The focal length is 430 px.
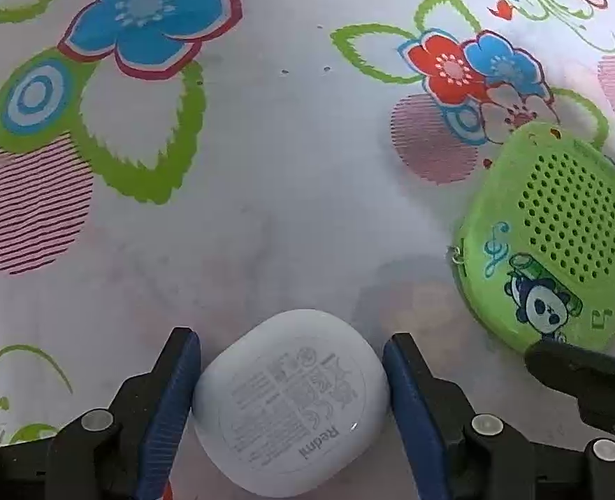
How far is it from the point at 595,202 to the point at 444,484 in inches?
5.05

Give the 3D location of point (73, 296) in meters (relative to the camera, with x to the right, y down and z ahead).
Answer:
(-0.078, 0.016, 0.128)

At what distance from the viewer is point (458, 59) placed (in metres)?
0.166

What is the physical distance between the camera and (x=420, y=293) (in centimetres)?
13.5

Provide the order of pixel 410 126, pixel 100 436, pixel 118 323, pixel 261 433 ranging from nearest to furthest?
pixel 100 436, pixel 261 433, pixel 118 323, pixel 410 126

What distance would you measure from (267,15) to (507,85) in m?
0.111

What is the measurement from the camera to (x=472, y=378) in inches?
5.00

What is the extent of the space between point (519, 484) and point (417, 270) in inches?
3.29

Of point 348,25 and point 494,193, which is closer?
point 494,193

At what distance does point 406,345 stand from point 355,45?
12.3 centimetres

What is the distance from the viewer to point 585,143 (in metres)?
0.148

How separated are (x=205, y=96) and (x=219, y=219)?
5.2cm

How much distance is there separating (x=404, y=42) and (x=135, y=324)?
15.5cm

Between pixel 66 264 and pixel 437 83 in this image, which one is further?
pixel 437 83

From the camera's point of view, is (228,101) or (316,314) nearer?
(316,314)

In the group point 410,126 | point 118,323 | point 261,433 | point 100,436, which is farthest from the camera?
point 410,126

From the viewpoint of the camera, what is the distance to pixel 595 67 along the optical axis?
0.173m

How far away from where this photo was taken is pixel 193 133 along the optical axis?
14.9 cm

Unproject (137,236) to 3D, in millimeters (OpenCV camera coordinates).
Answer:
(-57, -4, 136)

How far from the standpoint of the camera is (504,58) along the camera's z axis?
0.555 feet

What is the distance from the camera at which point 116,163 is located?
0.471ft

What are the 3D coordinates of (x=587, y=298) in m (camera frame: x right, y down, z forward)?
(0.098, 0.018, 0.127)

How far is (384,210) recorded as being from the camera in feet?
0.469
